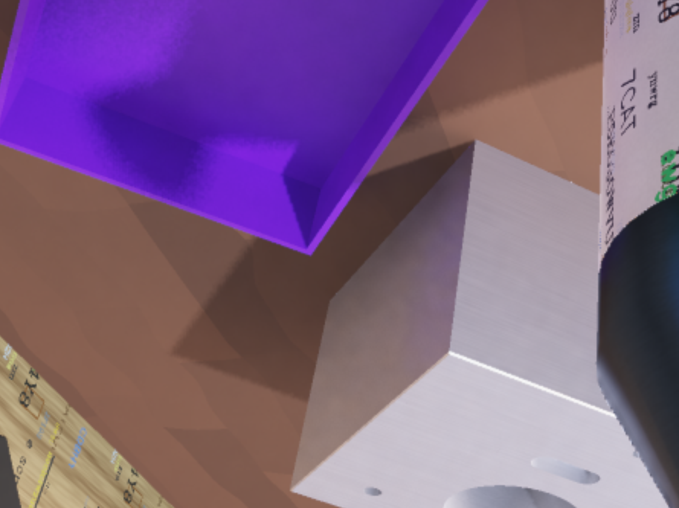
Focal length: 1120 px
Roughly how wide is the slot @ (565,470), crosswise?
1 cm
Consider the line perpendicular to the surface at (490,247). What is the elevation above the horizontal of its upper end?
0°
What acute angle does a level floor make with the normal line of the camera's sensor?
35°
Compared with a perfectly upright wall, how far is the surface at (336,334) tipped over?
0°
